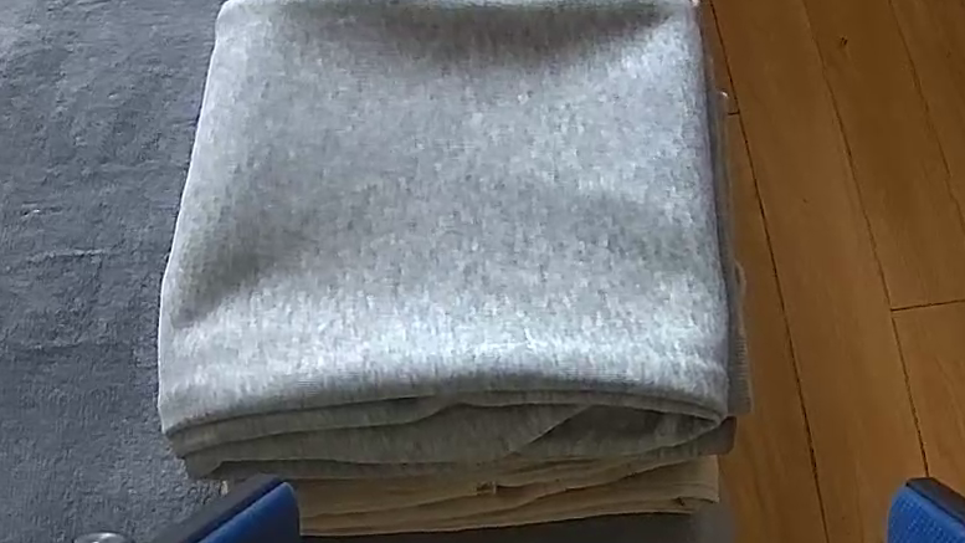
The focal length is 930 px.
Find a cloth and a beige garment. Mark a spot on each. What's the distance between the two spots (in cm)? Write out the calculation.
Cloth: pixel (452, 235), depth ≈ 36.5 cm
Beige garment: pixel (681, 487), depth ≈ 39.1 cm
Difference in the image plane ≈ 14.3 cm
Depth difference = 39.1 − 36.5 = 2.6 cm
Distance = √(difference in the image plane² + depth difference²) = √(14.3² + 2.6²) = 14.5 cm
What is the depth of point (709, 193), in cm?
38.0
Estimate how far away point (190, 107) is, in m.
0.45
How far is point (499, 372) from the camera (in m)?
0.33
